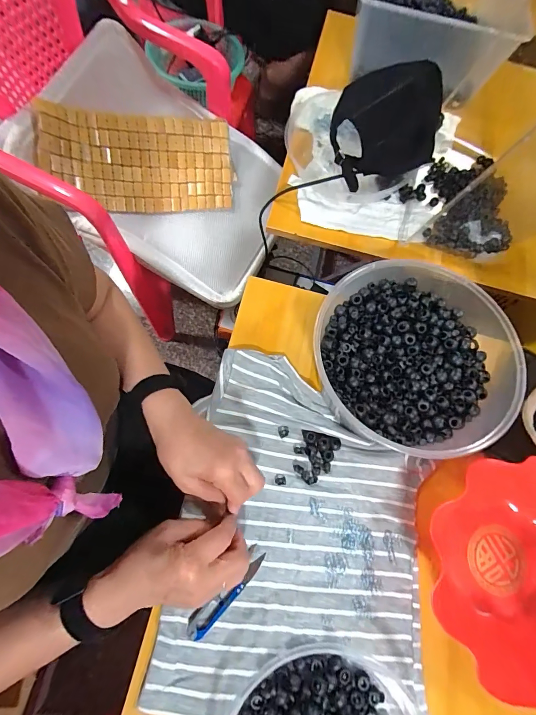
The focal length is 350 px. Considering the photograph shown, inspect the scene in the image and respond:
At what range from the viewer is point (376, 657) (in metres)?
0.372

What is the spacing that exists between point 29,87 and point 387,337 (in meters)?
0.847

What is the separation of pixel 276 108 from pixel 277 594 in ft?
4.664

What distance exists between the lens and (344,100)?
0.504 meters

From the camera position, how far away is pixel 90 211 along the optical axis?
1.876 feet

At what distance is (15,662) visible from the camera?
309 mm

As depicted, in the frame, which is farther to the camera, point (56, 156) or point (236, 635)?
point (56, 156)

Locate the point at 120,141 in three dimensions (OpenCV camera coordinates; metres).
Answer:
(-0.301, -0.441, 0.722)

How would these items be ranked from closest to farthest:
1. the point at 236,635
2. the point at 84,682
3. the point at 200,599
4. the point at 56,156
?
the point at 200,599 < the point at 236,635 < the point at 56,156 < the point at 84,682

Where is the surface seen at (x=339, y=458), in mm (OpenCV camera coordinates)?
(87, 124, 433)

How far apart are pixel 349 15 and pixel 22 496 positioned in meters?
1.083

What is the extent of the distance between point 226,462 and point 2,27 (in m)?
0.853

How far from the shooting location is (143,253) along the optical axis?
0.703 m

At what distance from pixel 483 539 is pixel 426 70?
0.599 metres

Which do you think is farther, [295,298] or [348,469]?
[295,298]

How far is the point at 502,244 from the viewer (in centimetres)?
55.4

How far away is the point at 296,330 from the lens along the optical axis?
1.606 feet

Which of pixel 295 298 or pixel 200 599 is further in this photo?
pixel 295 298

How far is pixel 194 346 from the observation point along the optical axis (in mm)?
1023

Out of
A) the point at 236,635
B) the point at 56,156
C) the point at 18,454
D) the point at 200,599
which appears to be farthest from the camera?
the point at 56,156

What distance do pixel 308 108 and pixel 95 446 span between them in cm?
68.2

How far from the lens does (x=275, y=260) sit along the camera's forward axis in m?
0.890

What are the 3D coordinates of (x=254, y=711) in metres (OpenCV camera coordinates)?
(-0.013, 0.340, 0.339)
